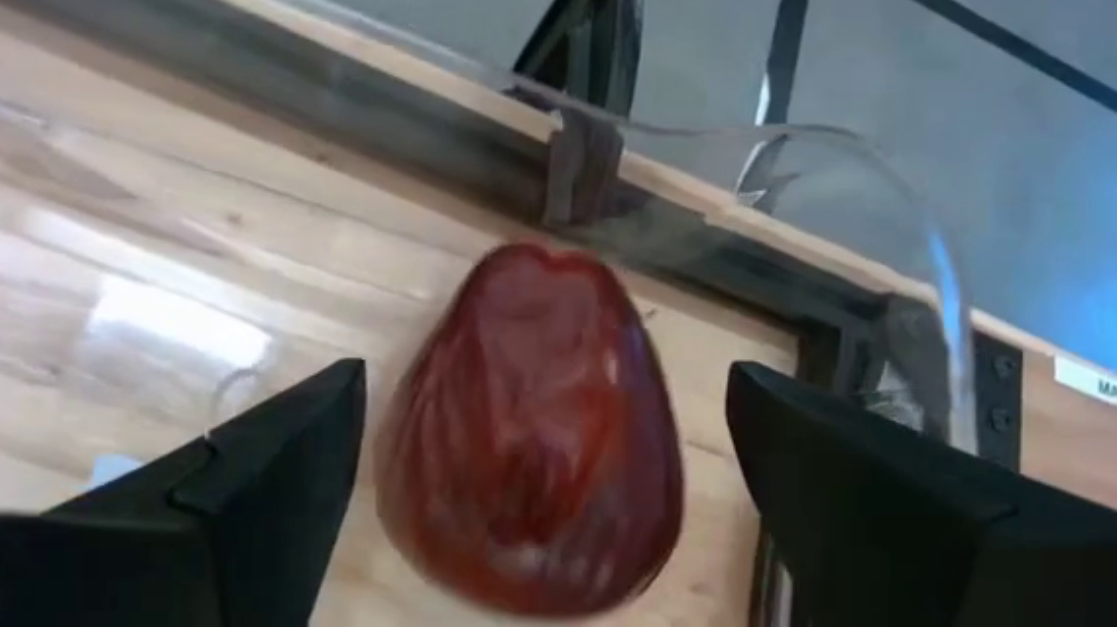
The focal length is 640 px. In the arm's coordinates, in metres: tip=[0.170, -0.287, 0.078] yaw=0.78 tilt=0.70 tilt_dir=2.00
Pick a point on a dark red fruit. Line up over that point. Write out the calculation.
Dark red fruit: pixel (537, 435)
Where the gripper would land: (499, 402)
Offset right in the image ≈ 0.008 m
Offset up in the image ≈ -0.006 m
Image right, in the arm's axes = (cos(yaw), sin(yaw)) = (cos(0.78), sin(0.78)) = (0.711, 0.703)
Image up, in the arm's axes = (-sin(yaw), cos(yaw)) = (-0.703, 0.711)
Move = offset right × image right + offset up × image up = 0.008 × (0.711, 0.703) + (-0.006) × (-0.703, 0.711) = (0.010, 0.001) m
Target = tip + move = (0.170, -0.287) + (0.010, 0.001) = (0.180, -0.286) m
Distance to move = √(0.010² + 0.001²) = 0.010 m
Already lined up (within 0.02 m)? 0.010 < 0.02, so yes
